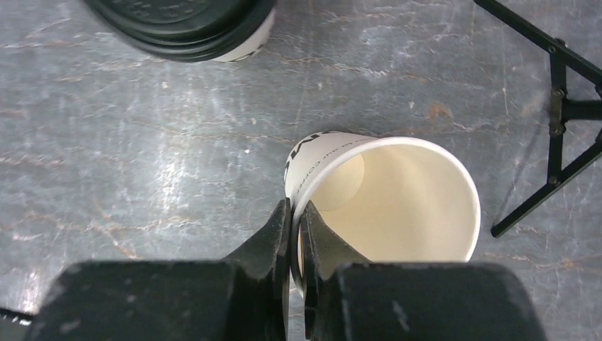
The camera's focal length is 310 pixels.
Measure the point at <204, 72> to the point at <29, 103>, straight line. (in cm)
13.8 cm
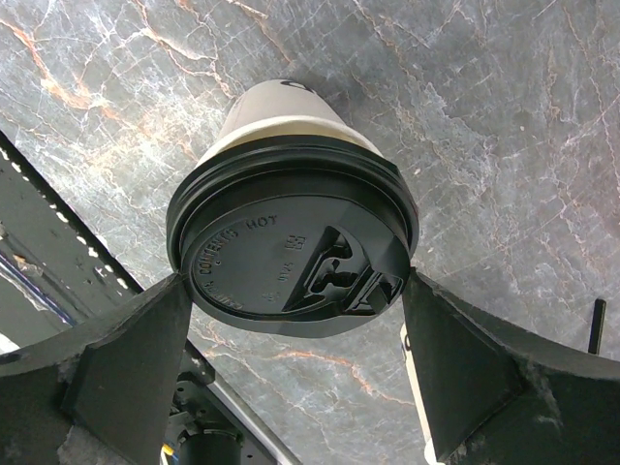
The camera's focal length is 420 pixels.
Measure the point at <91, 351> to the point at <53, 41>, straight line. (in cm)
21.4 cm
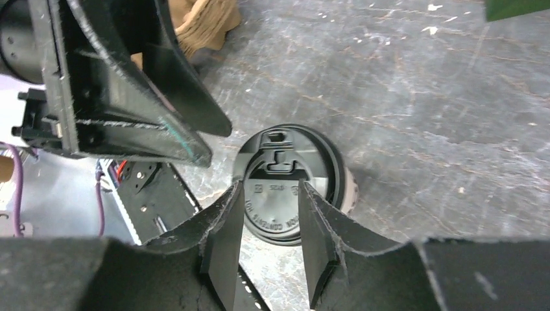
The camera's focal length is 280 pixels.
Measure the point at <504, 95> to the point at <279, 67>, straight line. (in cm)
23.5 cm
